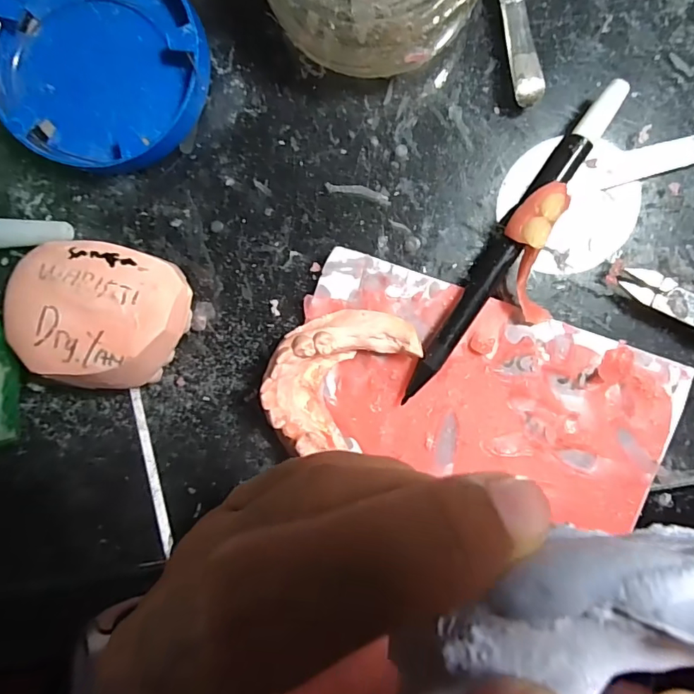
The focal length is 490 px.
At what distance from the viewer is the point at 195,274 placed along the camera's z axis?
19.4cm

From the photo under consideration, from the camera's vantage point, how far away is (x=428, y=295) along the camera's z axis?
0.604 feet

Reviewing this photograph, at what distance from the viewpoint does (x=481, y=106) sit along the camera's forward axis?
0.177 m

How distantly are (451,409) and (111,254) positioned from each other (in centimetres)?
13.4

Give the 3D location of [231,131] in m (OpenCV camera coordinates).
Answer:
(-0.044, -0.083, 0.183)

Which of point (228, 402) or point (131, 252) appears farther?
point (228, 402)

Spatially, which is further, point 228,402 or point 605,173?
point 228,402

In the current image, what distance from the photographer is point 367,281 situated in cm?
18.4

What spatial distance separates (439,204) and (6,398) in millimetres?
179

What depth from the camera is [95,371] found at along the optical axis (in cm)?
16.9

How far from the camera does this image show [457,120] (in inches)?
7.05

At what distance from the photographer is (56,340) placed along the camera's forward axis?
0.168m

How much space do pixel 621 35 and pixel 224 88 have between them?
14.9 centimetres

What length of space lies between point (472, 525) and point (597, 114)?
0.531ft

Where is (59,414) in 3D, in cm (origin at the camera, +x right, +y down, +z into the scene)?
(-11.6, 2.7, 20.6)

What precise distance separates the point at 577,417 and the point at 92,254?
0.606 feet

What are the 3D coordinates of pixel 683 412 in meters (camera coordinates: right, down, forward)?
(0.125, 0.024, 0.181)

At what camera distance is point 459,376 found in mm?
186

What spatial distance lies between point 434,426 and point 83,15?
205 millimetres

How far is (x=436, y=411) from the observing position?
188 millimetres
